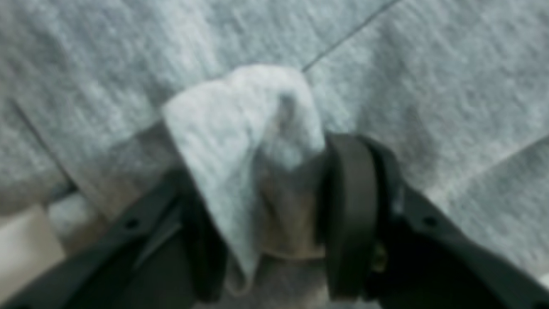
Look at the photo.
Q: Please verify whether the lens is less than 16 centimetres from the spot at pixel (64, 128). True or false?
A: true
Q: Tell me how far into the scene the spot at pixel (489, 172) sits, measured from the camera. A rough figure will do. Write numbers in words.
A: twelve centimetres
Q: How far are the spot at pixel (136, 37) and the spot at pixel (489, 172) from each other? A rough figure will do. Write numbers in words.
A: twelve centimetres
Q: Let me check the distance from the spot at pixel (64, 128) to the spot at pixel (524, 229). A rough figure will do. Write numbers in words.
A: fourteen centimetres
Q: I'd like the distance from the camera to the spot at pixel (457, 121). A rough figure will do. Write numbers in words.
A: eleven centimetres
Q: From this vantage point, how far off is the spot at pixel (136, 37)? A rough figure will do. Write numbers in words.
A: twelve centimetres
